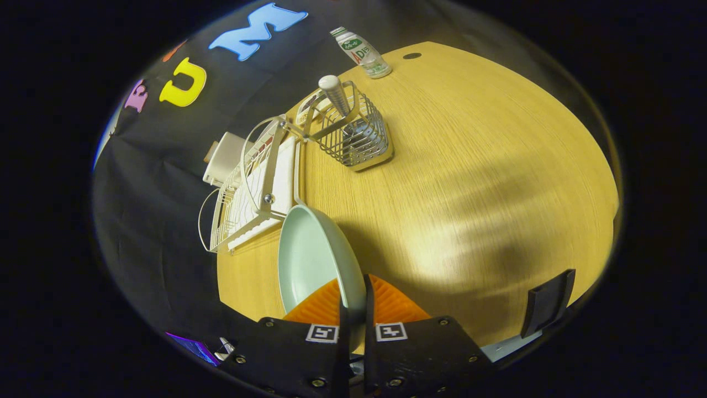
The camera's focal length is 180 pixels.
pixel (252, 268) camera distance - 35.0 cm.
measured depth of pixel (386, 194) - 20.9 cm.
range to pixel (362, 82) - 36.1 cm.
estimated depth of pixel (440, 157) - 18.3 cm.
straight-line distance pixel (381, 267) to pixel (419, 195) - 9.5 cm.
